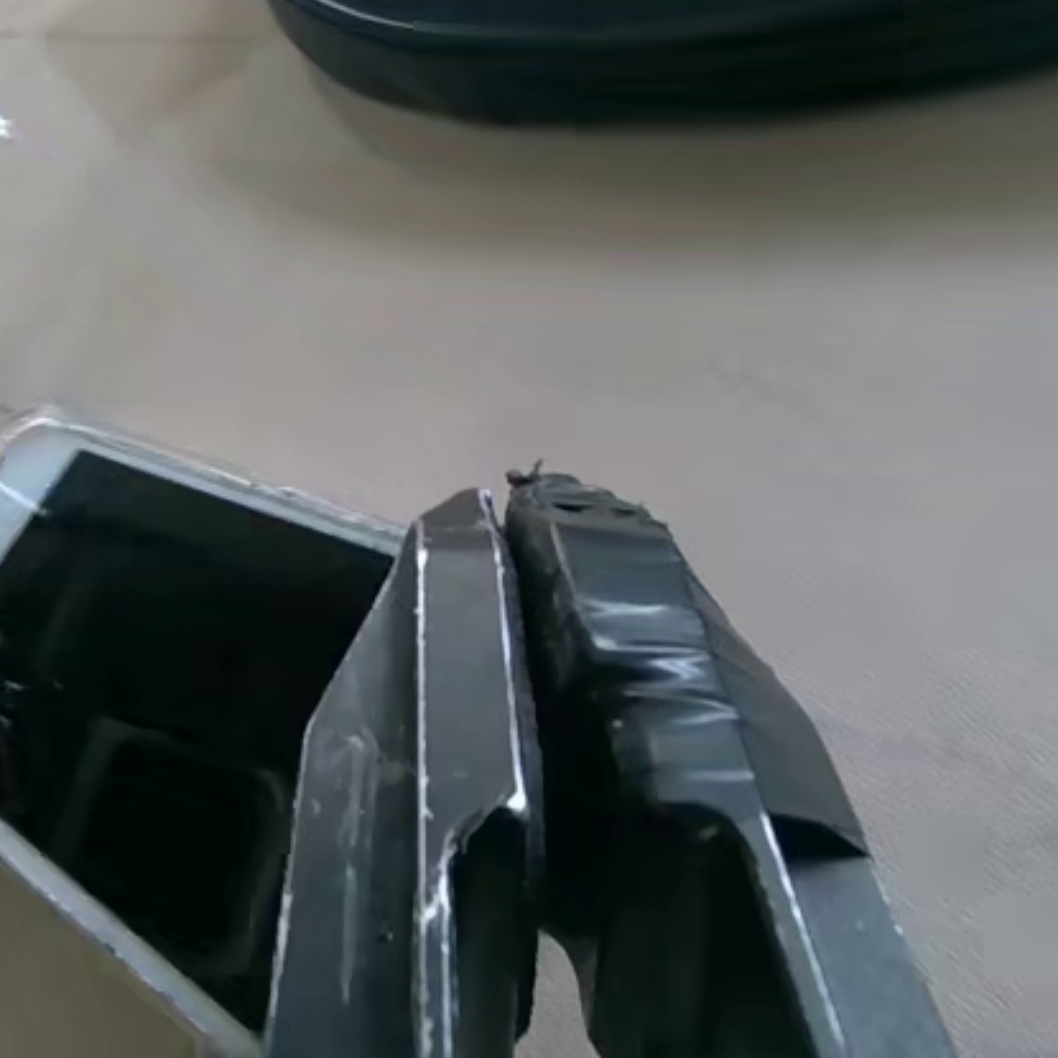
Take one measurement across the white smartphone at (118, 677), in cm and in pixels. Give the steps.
Actual span ≈ 6.6 cm
Opposite edges: (55, 905), (181, 456)
Span in the image = √((181 - 55)² + (905 - 456)²) = 466 px
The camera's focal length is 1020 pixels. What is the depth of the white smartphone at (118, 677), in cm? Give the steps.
Distance from the camera = focal length · actual span / span in the image = 1020 · 6.6 / 466 = 14.4 cm
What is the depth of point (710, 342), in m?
0.135
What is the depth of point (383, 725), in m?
0.063
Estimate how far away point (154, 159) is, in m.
0.216
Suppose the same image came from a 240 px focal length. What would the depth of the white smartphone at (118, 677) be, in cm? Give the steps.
Distance from the camera = focal length · actual span / span in the image = 240 · 6.6 / 466 = 3.4 cm
